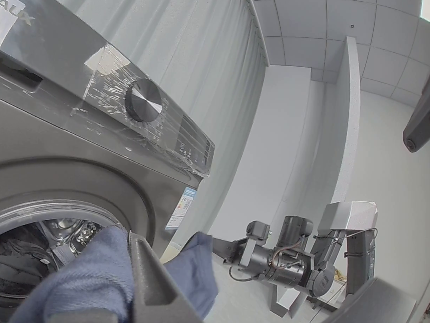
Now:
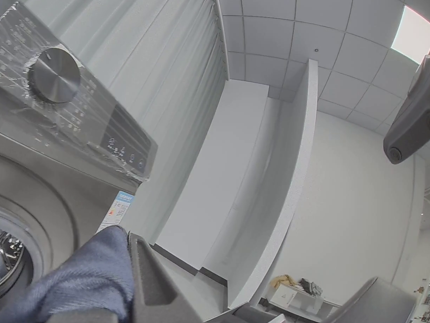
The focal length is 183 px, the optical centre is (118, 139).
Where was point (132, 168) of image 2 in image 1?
[197, 166]
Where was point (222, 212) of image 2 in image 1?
[272, 205]
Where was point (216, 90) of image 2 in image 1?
[257, 78]
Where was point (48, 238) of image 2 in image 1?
[131, 230]
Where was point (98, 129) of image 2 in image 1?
[172, 137]
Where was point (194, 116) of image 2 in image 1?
[238, 108]
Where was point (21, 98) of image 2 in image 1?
[122, 121]
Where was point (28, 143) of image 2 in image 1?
[125, 154]
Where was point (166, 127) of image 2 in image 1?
[211, 122]
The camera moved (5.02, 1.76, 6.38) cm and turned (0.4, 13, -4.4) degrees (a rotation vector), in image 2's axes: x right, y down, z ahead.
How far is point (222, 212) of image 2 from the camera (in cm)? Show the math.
In image 1: (272, 205)
Lens distortion: too large to triangulate
Estimated depth ≈ 217.5 cm
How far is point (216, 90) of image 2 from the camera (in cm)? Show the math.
In image 1: (257, 78)
Lens distortion: too large to triangulate
Estimated depth ≈ 252.8 cm
